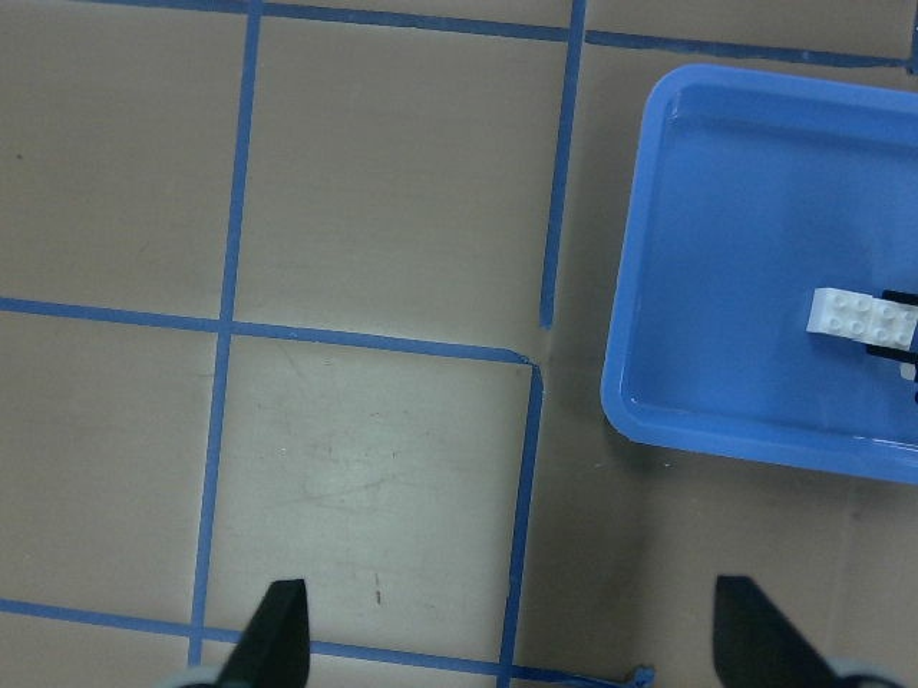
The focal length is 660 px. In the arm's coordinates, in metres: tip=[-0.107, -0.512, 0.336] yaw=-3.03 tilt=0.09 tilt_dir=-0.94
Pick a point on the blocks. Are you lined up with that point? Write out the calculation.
Blocks: at (861, 316)
Spot straight below the gripper: (499, 408)
Error right in the picture ≈ 0.255 m
Error up in the picture ≈ 0.068 m
Picture right, in the arm's axes = (cos(yaw), sin(yaw)) = (cos(-3.03), sin(-3.03)) = (-0.994, -0.111)
Picture up, in the arm's axes = (-sin(yaw), cos(yaw)) = (0.111, -0.994)
Move = error right × picture right + error up × picture up = 0.255 × (-0.994, -0.111) + 0.068 × (0.111, -0.994) = (-0.246, -0.096) m
Goal = tip + move = (-0.107, -0.512) + (-0.246, -0.096) = (-0.353, -0.608) m
Length of the move = √((-0.246)² + (-0.096)²) = 0.264 m
Lined up (within 0.02 m)? 0.264 ≥ 0.02, so no
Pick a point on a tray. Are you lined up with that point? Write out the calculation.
Tray: at (746, 288)
Spot straight below the gripper: (499, 408)
Error right in the picture ≈ 0.183 m
Error up in the picture ≈ 0.089 m
Picture right, in the arm's axes = (cos(yaw), sin(yaw)) = (cos(-3.03), sin(-3.03)) = (-0.994, -0.111)
Picture up, in the arm's axes = (-sin(yaw), cos(yaw)) = (0.111, -0.994)
Move = error right × picture right + error up × picture up = 0.183 × (-0.994, -0.111) + 0.089 × (0.111, -0.994) = (-0.172, -0.109) m
Goal = tip + move = (-0.107, -0.512) + (-0.172, -0.109) = (-0.279, -0.621) m
Length of the move = √((-0.172)² + (-0.109)²) = 0.204 m
Lined up (within 0.02 m)? 0.204 ≥ 0.02, so no
